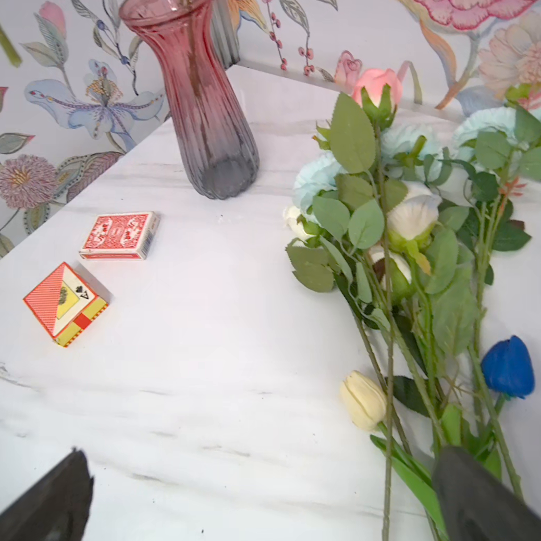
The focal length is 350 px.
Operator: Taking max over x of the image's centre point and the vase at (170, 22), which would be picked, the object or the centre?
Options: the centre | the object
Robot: the centre
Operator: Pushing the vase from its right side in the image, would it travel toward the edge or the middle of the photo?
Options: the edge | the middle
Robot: the edge
